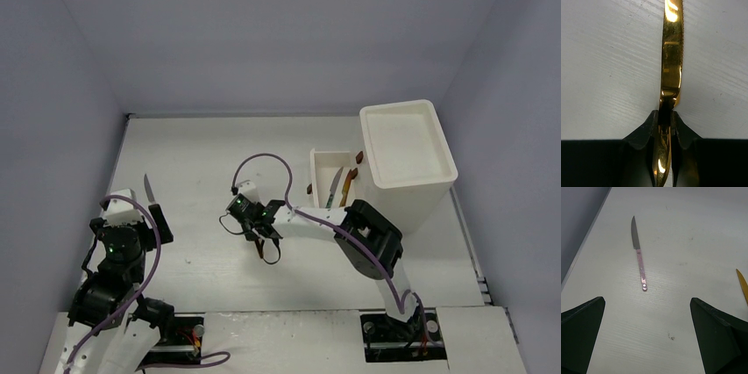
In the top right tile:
The depth of the point at (616, 133) is 15.9 centimetres.
The depth of the gold knife at (671, 58) is 13.4 centimetres.
The counter at (588, 58) is at a depth of 14.2 centimetres.
In this image, the depth of the point at (591, 62) is roughly 14.3 centimetres.
The camera is separated from the point at (670, 174) by 16.2 centimetres.
The camera is separated from the point at (667, 89) by 14.1 centimetres.
The distance from the camera to the point at (650, 22) comes out to 13.0 centimetres.
The distance from the camera to the point at (567, 90) is 15.2 centimetres.
